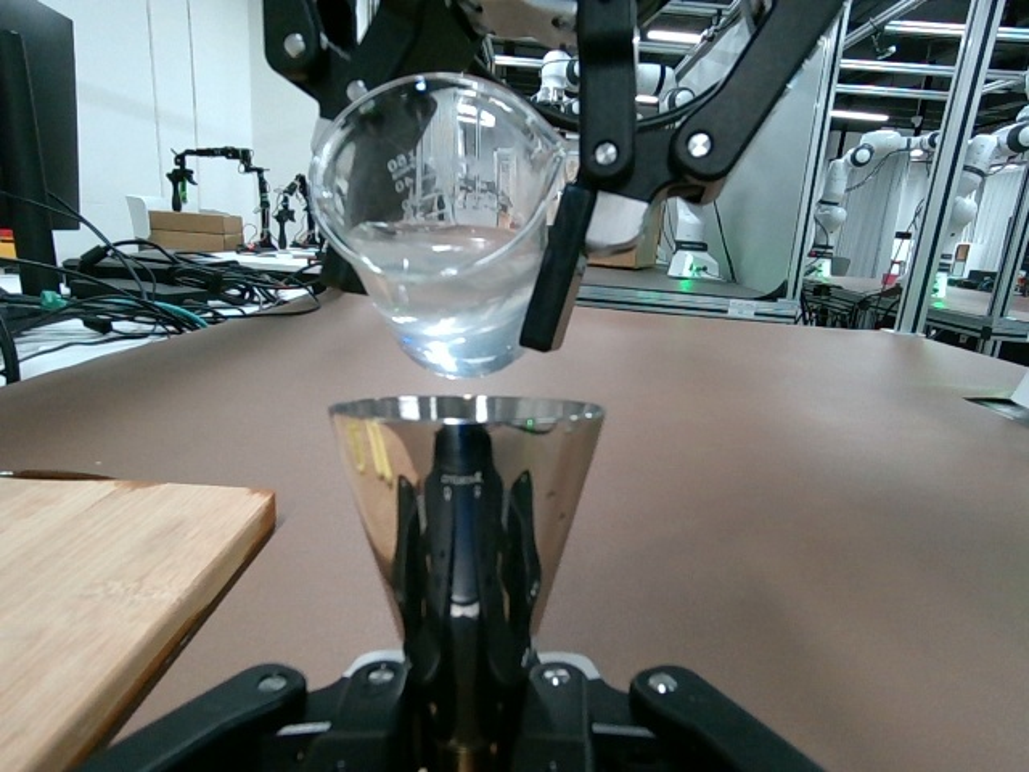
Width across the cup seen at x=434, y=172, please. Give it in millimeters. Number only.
77
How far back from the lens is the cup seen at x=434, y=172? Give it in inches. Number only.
7.5
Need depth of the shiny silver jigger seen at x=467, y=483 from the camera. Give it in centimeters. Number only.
10.3
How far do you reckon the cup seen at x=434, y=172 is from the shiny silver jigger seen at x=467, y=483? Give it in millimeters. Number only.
122
